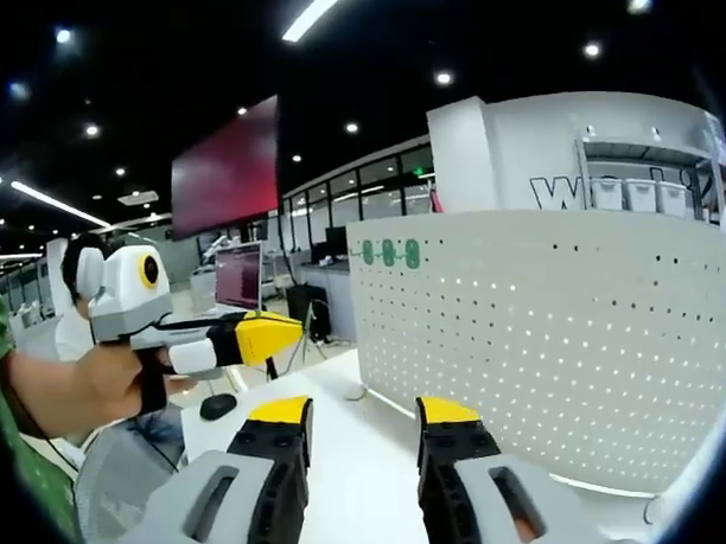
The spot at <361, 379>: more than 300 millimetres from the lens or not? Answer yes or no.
yes
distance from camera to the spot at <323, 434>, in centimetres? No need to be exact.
39 centimetres
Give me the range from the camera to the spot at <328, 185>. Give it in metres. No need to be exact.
5.22 metres
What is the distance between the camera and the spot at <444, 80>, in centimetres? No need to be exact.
181 centimetres
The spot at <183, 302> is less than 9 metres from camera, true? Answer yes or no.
yes
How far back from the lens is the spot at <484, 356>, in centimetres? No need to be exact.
29 centimetres
